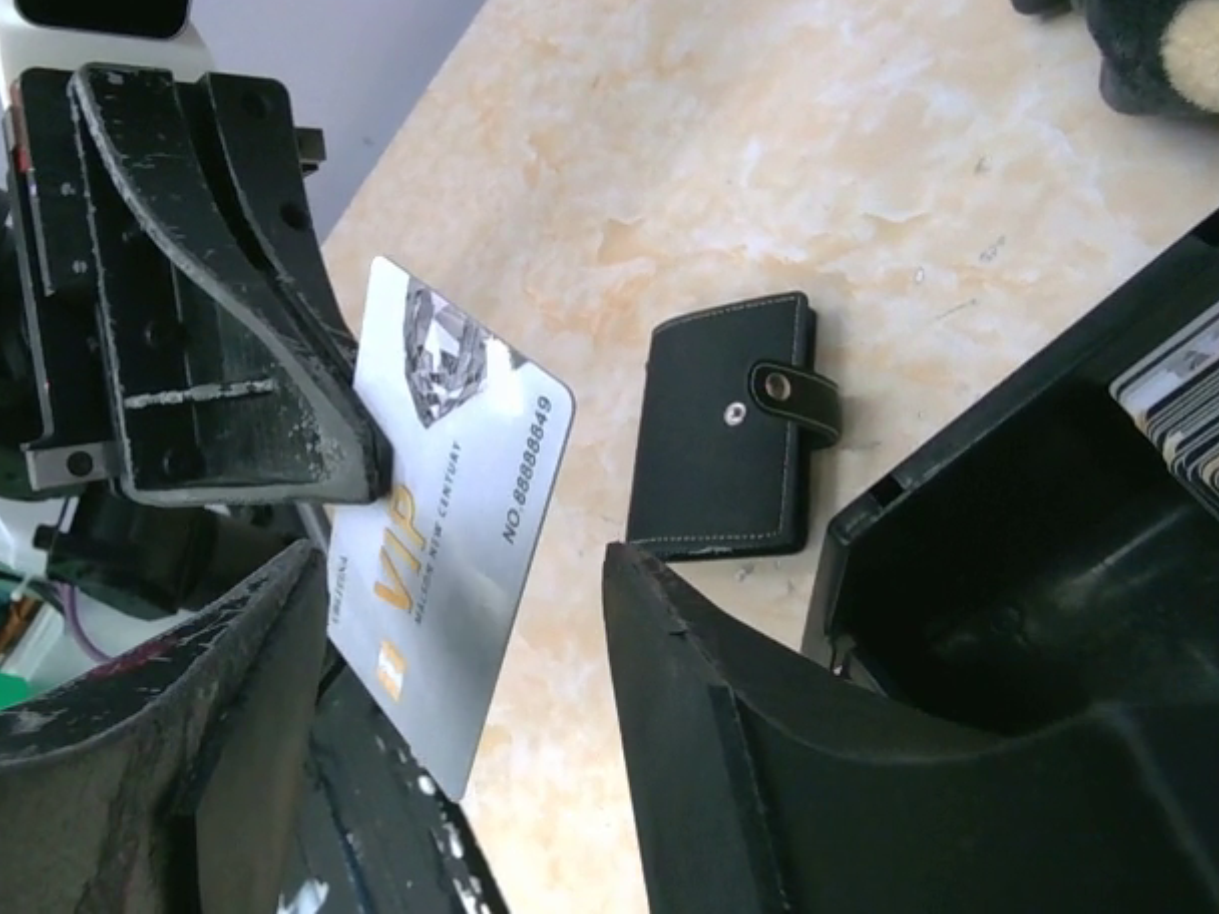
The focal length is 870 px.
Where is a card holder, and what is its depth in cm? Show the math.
Position in the image: (712, 387)
Edge pixels: (642, 415), (837, 439)
Size in the image = √((837 − 642)² + (439 − 415)²) = 196 px
Real size ≈ 8.0 cm
Depth = focal length × real size / size in the image = 870 × 8.0 / 196 = 35.5 cm
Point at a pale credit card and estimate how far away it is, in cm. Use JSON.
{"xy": [430, 562], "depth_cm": 15.0}
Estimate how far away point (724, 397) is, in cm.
34.2
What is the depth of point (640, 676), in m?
0.111
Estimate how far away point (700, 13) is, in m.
0.478
